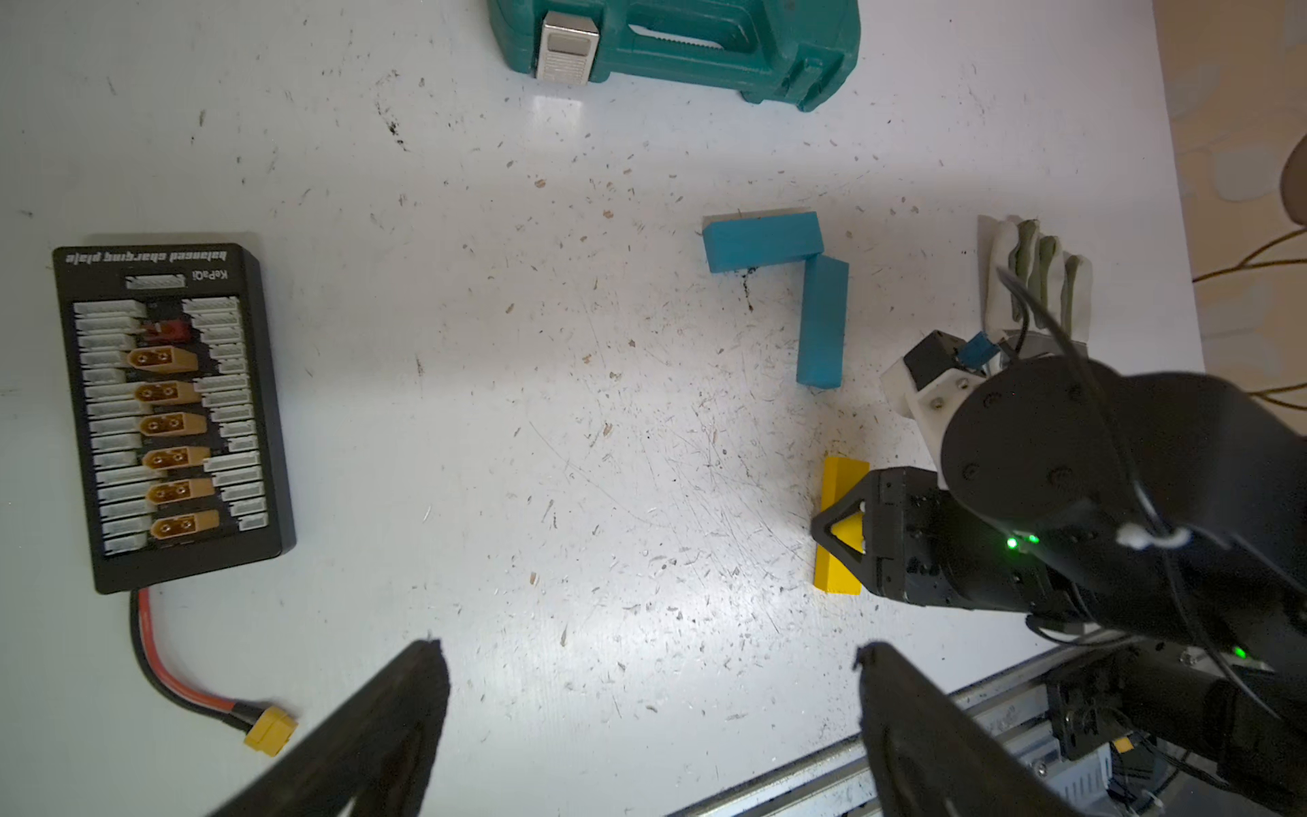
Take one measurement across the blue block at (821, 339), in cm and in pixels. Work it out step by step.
Physical size ≈ 9.2 cm
Edges: (818, 387), (827, 257)
Apparent size = √((827 - 818)² + (387 - 257)²) = 130 px
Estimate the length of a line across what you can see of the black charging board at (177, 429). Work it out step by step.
Physical size ≈ 14.2 cm
Edges: (154, 246), (196, 573)
Apparent size = √((196 - 154)² + (573 - 246)²) = 330 px
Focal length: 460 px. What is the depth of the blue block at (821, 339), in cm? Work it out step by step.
Distance = focal length · physical size / apparent size = 460 · 9.2 / 130 = 32.6 cm
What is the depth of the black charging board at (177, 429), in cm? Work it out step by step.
Distance = focal length · physical size / apparent size = 460 · 14.2 / 330 = 19.8 cm
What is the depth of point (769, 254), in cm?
32.6
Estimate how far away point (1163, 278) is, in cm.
51.3
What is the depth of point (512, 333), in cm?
27.8
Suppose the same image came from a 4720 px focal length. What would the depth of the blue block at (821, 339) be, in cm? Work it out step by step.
Distance = focal length · physical size / apparent size = 4720 · 9.2 / 130 = 334.0 cm
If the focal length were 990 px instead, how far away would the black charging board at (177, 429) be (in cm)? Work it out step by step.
Distance = focal length · physical size / apparent size = 990 · 14.2 / 330 = 42.6 cm
